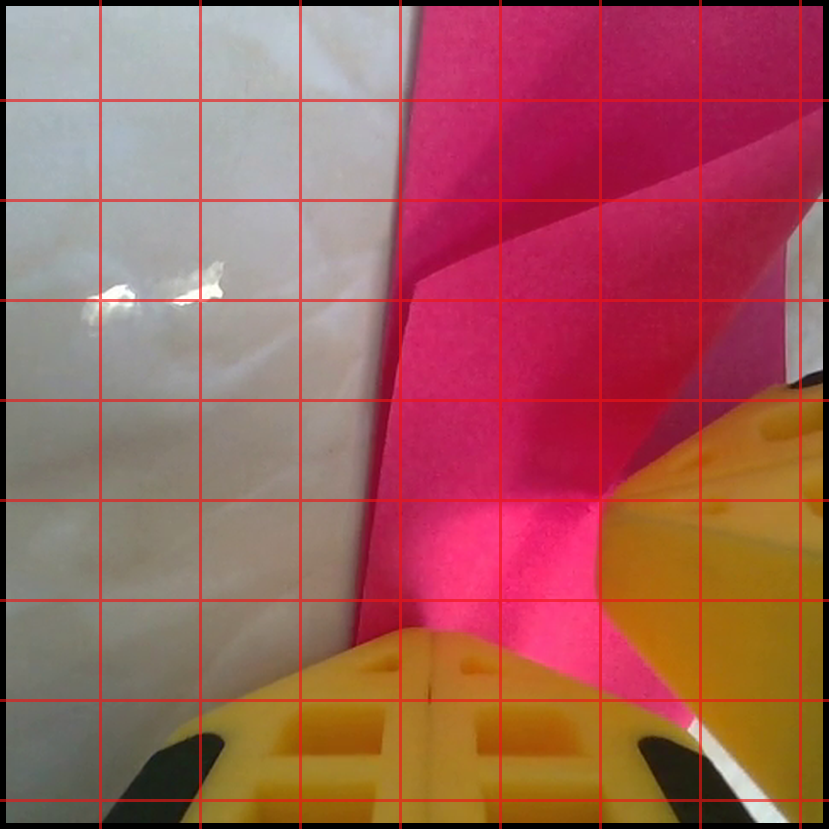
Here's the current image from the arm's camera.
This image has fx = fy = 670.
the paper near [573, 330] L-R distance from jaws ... 0.02 meters right
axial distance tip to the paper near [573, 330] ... 0.03 meters
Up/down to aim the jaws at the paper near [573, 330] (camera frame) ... Up
